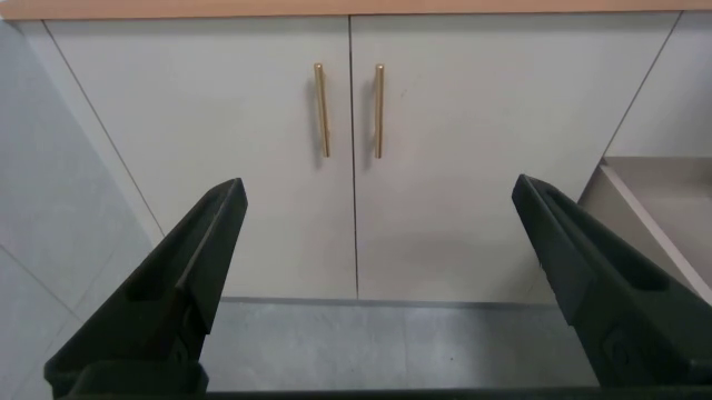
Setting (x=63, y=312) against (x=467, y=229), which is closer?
(x=63, y=312)

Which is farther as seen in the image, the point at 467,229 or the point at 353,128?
the point at 467,229

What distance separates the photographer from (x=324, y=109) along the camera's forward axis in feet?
1.630

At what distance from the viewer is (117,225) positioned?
64.1 cm

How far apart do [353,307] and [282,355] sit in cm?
21.3

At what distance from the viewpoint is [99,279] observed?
606 millimetres

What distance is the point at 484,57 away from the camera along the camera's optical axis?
46.7cm

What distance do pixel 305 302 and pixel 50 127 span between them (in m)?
0.660

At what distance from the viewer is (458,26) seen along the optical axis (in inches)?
17.38

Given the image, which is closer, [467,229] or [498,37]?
[498,37]

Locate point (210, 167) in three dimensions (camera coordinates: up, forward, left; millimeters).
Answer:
(61, 602, 234)

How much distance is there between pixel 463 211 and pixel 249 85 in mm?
418

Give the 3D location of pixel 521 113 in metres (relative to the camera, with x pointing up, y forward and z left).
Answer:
(0.131, 0.524, -0.245)

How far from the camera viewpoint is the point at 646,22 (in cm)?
43.4

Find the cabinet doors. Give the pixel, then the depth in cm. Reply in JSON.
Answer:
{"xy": [346, 156], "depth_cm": 58.2}

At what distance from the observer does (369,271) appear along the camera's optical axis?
31.13 inches

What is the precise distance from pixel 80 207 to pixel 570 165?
780 millimetres

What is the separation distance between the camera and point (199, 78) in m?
0.496
